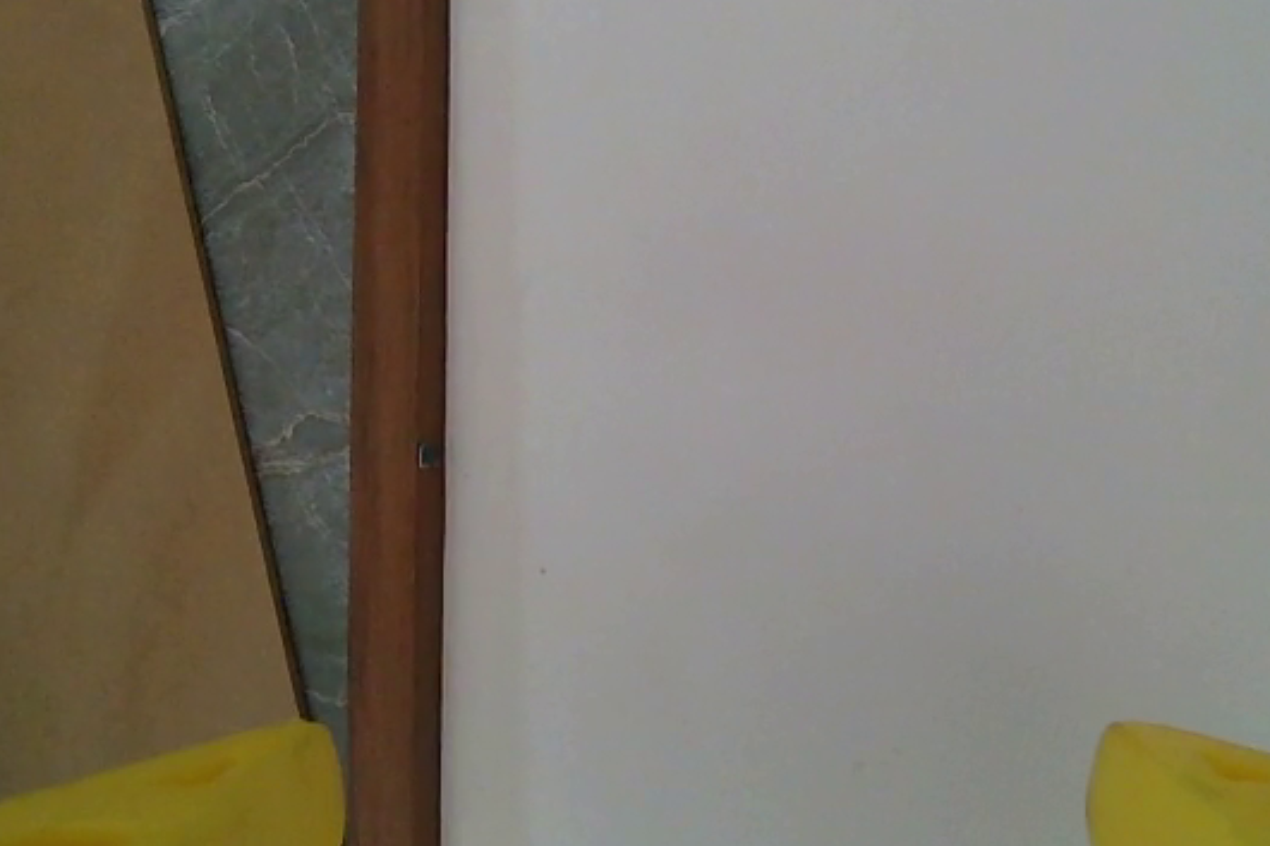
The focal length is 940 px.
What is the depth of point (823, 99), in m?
0.16
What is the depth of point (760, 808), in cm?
16.7
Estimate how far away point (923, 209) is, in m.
0.16
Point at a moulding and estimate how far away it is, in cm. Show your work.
Location: (396, 329)
Edge pixels: (351, 423), (444, 424)
Apparent size = √((444 - 351)² + (424 - 423)²) = 93 px
True size ≈ 1.8 cm
Distance = focal length × true size / apparent size = 940 × 1.8 / 93 = 18.2 cm
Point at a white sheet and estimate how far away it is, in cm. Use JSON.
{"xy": [942, 329], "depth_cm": 15.6}
